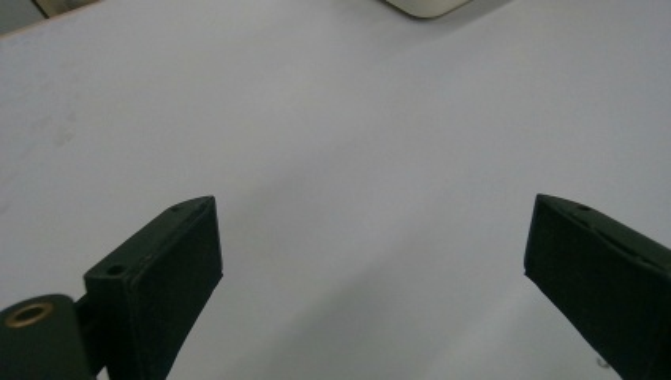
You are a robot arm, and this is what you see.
1. Given pixel (51, 136) and pixel (277, 306), return the one farther from the camera.
A. pixel (277, 306)
B. pixel (51, 136)
B
2. What's the z-distance of pixel (149, 307) from the camera?
A. 64 mm
B. 127 mm
A
3. What distance separates pixel (385, 216) from the camera?
A. 91 mm
B. 312 mm
C. 577 mm
D. 169 mm
D
4. I want the one farther from the camera, pixel (295, 307) or pixel (124, 178).
A. pixel (124, 178)
B. pixel (295, 307)
A
5. Need depth of pixel (629, 136) from the camera.
A. 182 mm
B. 366 mm
A
